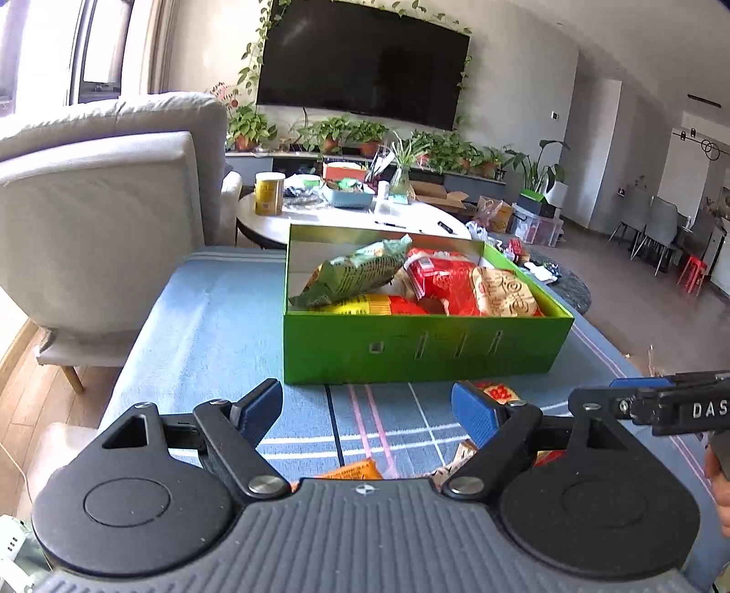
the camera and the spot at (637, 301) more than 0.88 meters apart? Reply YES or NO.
YES.
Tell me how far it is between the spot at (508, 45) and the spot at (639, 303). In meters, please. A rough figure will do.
Approximately 2.5 meters.
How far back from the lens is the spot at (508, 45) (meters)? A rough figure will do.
Approximately 2.2 meters.
